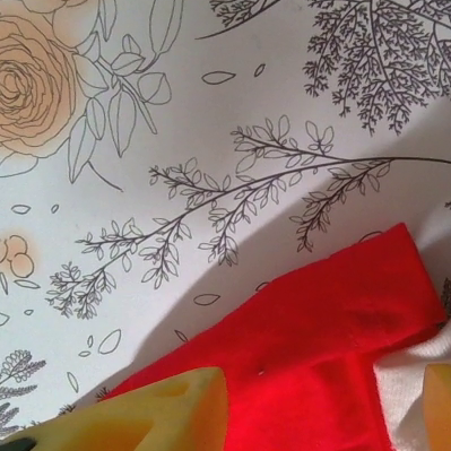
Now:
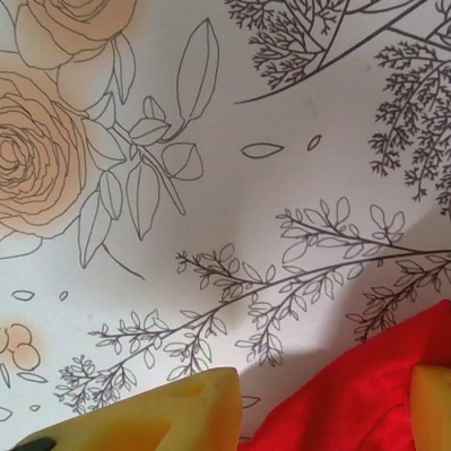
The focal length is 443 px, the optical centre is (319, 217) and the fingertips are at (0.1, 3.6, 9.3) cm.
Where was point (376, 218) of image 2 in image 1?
[311, 132]
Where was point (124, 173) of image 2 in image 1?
[107, 99]
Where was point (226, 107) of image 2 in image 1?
[189, 42]
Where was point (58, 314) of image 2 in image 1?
[50, 225]
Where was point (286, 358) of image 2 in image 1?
[240, 257]
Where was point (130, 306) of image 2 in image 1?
[111, 216]
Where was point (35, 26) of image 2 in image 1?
out of view
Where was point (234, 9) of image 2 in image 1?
out of view
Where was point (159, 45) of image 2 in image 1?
out of view
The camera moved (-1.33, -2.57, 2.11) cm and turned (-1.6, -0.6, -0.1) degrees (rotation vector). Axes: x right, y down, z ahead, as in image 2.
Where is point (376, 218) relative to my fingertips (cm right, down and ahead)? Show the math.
Match in image 1: (311, 132)
Lens distortion: small
Without the rotation = (311, 132) rotated by (1.6, 0.6, 0.1) degrees = (316, 119)
Shift in y = 119 - 218 = -99 px
Pixels from centre = 119 - 217 = -98 px
Depth = (focal length * move down - pixels from centre * move ahead) / shift = (443 * (-2.57) - (-98) * 2.11) / (-99) = (-1138.51 - (-206.78)) / (-99) = -931.73 / (-99) = 9.4 cm
Right of the camera = (x - centre x) * depth / focal length = (376 - 319) * 9.4 / 443 = 1.2 cm
Down from the camera = (y - centre y) * depth / focal length = (218 - 217) * 9.4 / 443 = 0.0 cm
Offset = (right, down, depth) - fingertips = (1.2, 0.0, 9.4) - (0.1, 3.6, 9.3) = (1.1, -3.6, 0.1) cm
Between the fingers? no
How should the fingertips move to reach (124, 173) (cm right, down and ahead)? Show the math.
Match in image 1: (107, 99)
Lens distortion: small
Without the rotation = (107, 99) rotated by (1.6, 0.6, 0.1) degrees = (111, 86)
Shift in y = 86 - 173 = -87 px
Pixels from centre = 86 - 217 = -131 px
Depth = (focal length * move down - pixels from centre * move ahead) / shift = (443 * (-2.57) - (-131) * 2.11) / (-87) = (-1138.51 - (-276.41)) / (-87) = -862.1 / (-87) = 9.9 cm
Right of the camera = (x - centre x) * depth / focal length = (124 - 319) * 9.9 / 443 = -4.4 cm
Down from the camera = (y - centre y) * depth / focal length = (173 - 217) * 9.9 / 443 = -1.0 cm
Offset = (right, down, depth) - fingertips = (-4.4, -1.0, 9.9) - (0.1, 3.6, 9.3) = (-4.5, -4.6, 0.6) cm
Between the fingers? no
